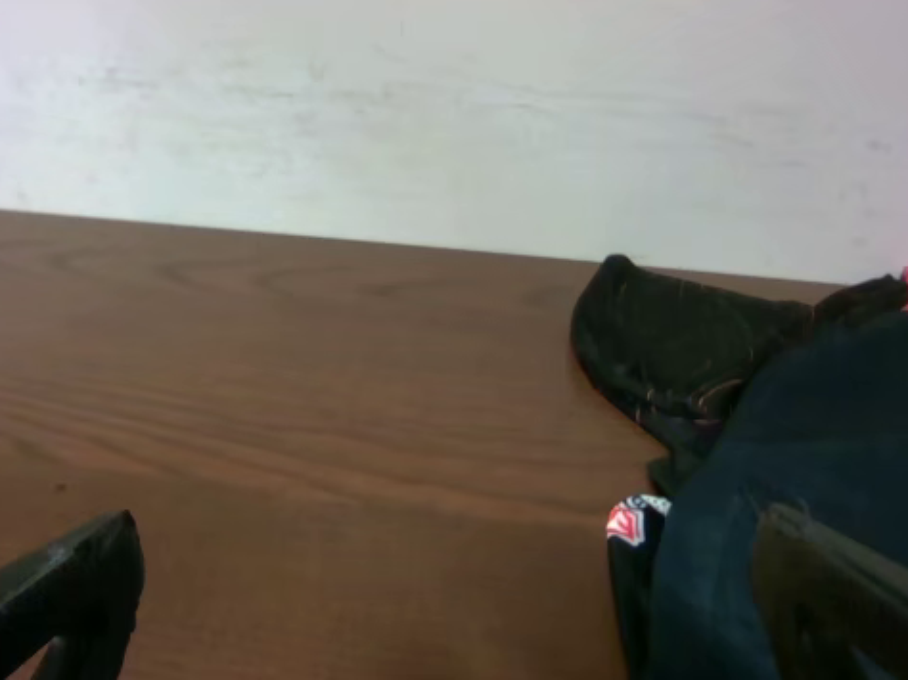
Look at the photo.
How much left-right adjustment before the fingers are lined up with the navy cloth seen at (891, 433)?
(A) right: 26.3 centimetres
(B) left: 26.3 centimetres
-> (A)
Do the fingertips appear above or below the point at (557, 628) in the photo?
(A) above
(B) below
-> (A)
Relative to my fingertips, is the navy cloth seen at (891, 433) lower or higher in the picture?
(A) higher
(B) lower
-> (A)
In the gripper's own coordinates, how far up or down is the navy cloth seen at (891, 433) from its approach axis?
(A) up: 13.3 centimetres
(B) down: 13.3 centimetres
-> (B)
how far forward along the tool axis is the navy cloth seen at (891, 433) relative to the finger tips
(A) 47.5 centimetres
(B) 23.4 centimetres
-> (B)
